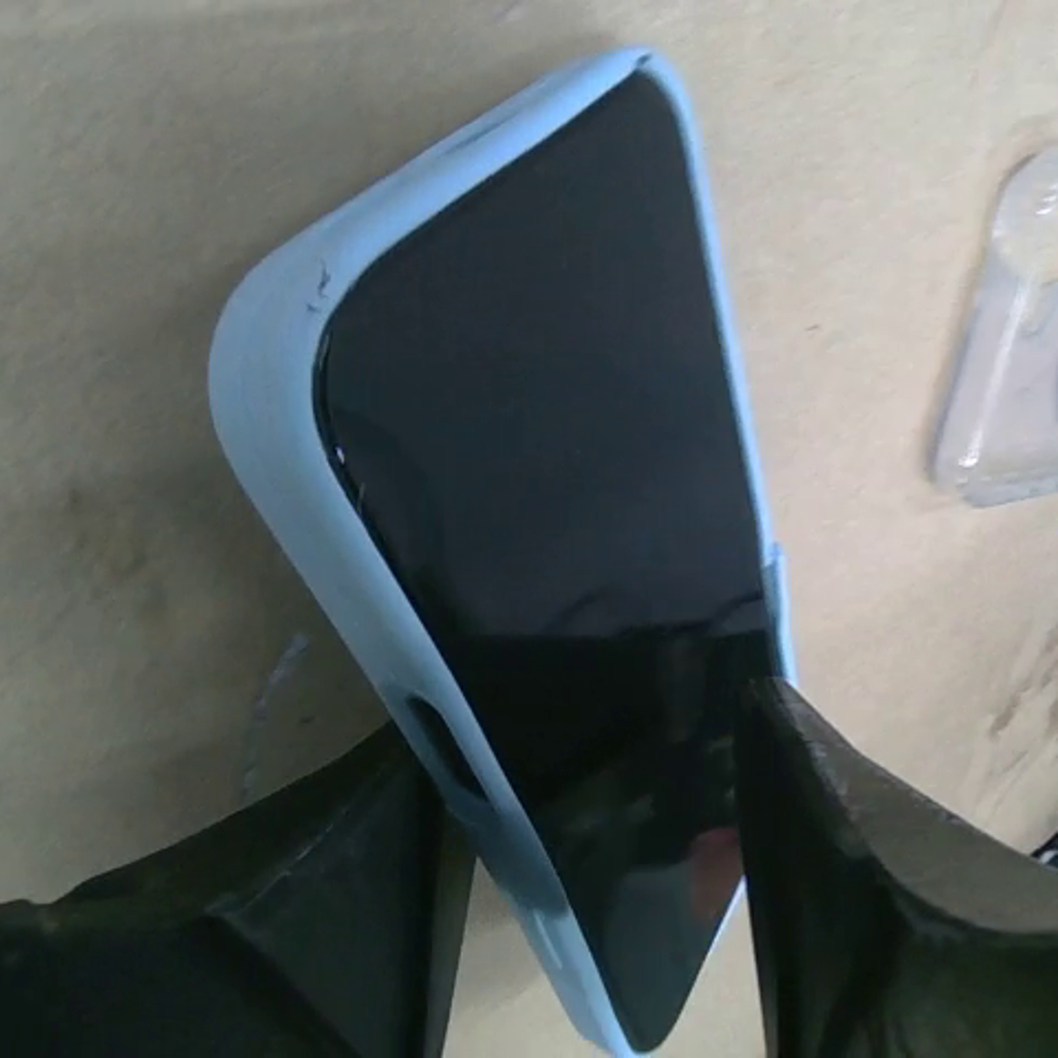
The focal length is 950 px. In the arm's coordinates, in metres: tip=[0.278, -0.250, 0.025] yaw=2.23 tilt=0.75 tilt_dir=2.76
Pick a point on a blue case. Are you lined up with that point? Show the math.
Blue case: at (267, 378)
Going straight down, the gripper lands at: (614, 698)
Gap right in the picture ≈ -0.047 m
Gap up in the picture ≈ 0.065 m
Picture right, in the arm's axes = (cos(yaw), sin(yaw)) = (cos(2.23), sin(2.23)) = (-0.612, 0.790)
Picture up, in the arm's axes = (-sin(yaw), cos(yaw)) = (-0.790, -0.612)
Move = gap right × picture right + gap up × picture up = -0.047 × (-0.612, 0.790) + 0.065 × (-0.790, -0.612) = (-0.023, -0.077) m
Goal = tip + move = (0.278, -0.250) + (-0.023, -0.077) = (0.255, -0.327) m
Length of the move = √((-0.023)² + (-0.077)²) = 0.080 m
Lined up (within 0.02 m)? 0.080 ≥ 0.02, so no
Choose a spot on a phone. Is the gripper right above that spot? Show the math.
Phone: at (554, 441)
Going straight down, the gripper lands at: (614, 698)
Gap right in the picture ≈ -0.017 m
Gap up in the picture ≈ 0.051 m
Picture right, in the arm's axes = (cos(yaw), sin(yaw)) = (cos(2.23), sin(2.23)) = (-0.612, 0.790)
Picture up, in the arm's axes = (-sin(yaw), cos(yaw)) = (-0.790, -0.612)
Move = gap right × picture right + gap up × picture up = -0.017 × (-0.612, 0.790) + 0.051 × (-0.790, -0.612) = (-0.030, -0.045) m
Goal = tip + move = (0.278, -0.250) + (-0.030, -0.045) = (0.248, -0.295) m
Length of the move = √((-0.030)² + (-0.045)²) = 0.054 m
Lined up (within 0.02 m)? 0.054 ≥ 0.02, so no
